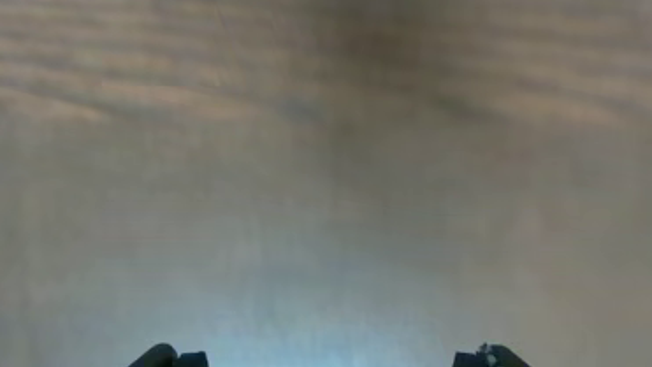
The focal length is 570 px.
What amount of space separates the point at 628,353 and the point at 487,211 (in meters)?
0.10

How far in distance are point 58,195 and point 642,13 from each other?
0.32 meters

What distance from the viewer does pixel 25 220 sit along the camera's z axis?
0.949ft

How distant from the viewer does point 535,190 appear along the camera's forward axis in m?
0.29

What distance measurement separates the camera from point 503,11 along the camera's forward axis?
302mm

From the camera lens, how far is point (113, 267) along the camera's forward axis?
28.7 cm

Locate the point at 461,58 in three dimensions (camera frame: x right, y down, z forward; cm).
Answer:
(7.1, -6.6, 29.9)

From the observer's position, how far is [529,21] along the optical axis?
0.30 meters

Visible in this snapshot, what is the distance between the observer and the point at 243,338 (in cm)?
28.4

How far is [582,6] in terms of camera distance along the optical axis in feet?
0.99

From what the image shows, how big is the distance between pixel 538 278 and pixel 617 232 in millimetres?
48

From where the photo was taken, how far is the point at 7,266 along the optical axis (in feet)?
0.94

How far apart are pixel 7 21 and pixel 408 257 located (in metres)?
0.24

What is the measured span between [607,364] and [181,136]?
9.59 inches

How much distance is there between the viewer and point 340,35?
0.30 meters

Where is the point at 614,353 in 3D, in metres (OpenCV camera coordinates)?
(0.144, 0.085, 0.283)

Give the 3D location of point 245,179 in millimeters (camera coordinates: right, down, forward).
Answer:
(-41, -2, 292)

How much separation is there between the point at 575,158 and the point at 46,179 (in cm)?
27.2
